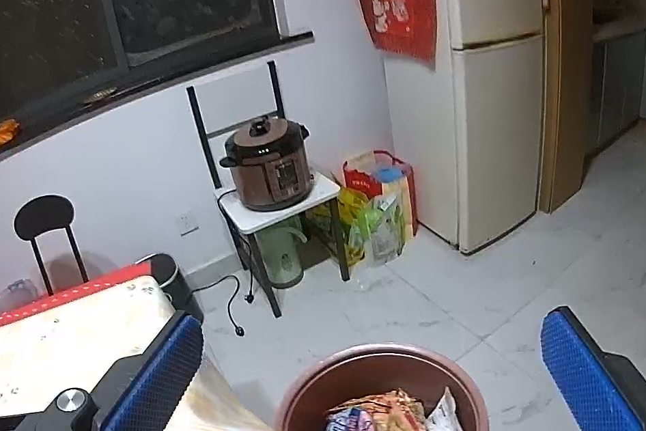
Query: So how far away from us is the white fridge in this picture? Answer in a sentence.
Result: The distance between the camera and the white fridge comes out to 1.4m.
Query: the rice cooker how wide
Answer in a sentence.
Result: The true width of the rice cooker is 0.3m.
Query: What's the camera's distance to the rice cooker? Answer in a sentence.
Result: Along the camera's viewing axis, the rice cooker is 1.3m out.
